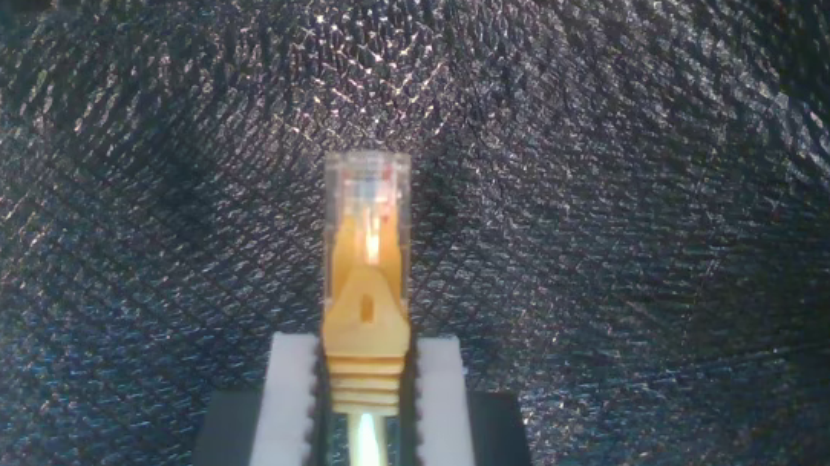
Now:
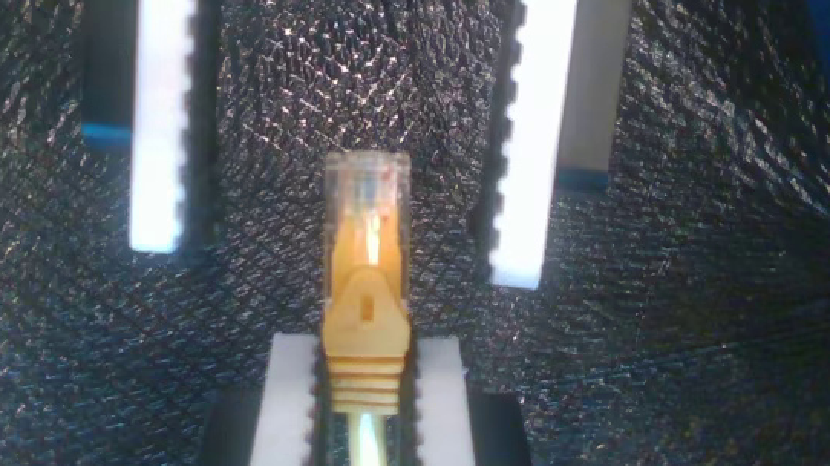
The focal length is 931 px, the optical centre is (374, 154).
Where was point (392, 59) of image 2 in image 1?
[428, 47]
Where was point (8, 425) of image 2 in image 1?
[32, 422]
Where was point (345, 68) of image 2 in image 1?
[379, 57]
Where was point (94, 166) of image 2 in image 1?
[121, 156]
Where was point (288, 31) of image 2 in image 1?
[320, 18]
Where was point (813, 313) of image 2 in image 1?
out of view
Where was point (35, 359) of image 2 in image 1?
[60, 354]
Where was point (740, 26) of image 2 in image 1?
[794, 14]
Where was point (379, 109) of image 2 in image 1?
[413, 100]
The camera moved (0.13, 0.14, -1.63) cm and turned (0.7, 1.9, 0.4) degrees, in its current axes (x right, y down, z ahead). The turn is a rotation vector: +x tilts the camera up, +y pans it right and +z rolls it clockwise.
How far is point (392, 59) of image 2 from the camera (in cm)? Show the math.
In image 1: (428, 47)
Lens distortion: small
Corrected for the turn = (428, 47) rotated by (-0.7, -1.9, -0.4) degrees = (396, 58)
Shift in x = 396 - 392 = 4 px, too small to triangulate
Estimated depth ~ 47.9 cm
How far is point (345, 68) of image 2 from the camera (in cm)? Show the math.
In image 1: (379, 57)
Lens distortion: small
Corrected for the turn = (379, 57) rotated by (-0.7, -1.9, -0.4) degrees = (347, 69)
Shift in x = 347 - 345 = 2 px, too small to triangulate
Estimated depth ~ 47.6 cm
